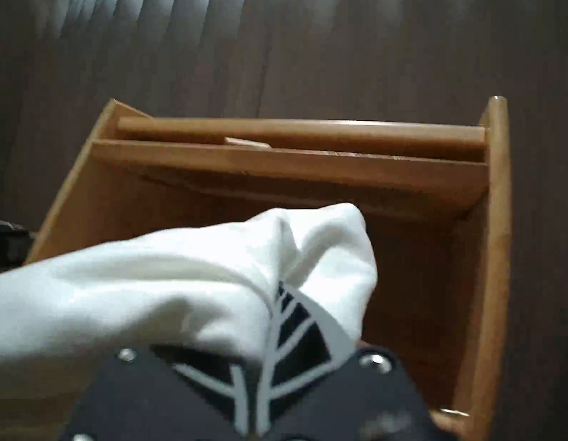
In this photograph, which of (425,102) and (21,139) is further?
(21,139)

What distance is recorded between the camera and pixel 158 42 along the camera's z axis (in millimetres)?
1514

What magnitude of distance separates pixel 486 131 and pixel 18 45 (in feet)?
9.055

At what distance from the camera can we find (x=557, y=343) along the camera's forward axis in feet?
2.770

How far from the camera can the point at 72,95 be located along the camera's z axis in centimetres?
174.3

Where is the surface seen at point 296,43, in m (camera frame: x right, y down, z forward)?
(0.057, -0.666, 1.250)

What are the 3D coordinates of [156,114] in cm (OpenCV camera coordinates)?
(-55.1, -45.8, 143.2)

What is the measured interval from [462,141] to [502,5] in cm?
110.7

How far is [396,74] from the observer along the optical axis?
3.673ft

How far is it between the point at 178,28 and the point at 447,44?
1131 millimetres

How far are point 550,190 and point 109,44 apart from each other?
2.024m

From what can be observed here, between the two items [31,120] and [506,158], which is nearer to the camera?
[506,158]

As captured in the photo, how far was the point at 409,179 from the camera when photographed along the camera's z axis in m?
0.259

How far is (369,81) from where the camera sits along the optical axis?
1148mm

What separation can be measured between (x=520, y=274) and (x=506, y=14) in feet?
2.603

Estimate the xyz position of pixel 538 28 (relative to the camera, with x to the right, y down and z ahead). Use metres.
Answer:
(0.793, -0.573, 0.934)

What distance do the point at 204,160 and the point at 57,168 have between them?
1.816 meters

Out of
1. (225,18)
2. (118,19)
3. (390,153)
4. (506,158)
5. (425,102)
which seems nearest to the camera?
(506,158)

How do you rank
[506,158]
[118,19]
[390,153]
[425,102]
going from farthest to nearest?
[118,19]
[425,102]
[390,153]
[506,158]

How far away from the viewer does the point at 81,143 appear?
1.654 metres

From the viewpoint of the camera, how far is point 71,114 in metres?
1.729

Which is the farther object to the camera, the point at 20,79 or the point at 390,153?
the point at 20,79

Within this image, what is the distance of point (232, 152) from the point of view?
12.10 inches
